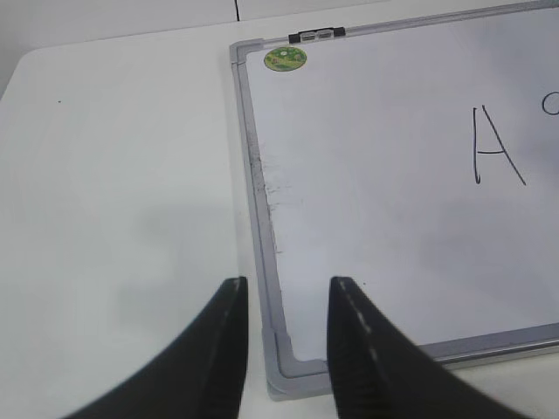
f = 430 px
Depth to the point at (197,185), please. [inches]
about 16.8 in
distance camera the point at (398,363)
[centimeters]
about 7.6 cm
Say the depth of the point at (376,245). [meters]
about 0.363 m
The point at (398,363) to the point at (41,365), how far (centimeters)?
about 33.5 cm
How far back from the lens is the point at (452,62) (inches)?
about 20.3 in
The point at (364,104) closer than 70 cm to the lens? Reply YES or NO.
YES
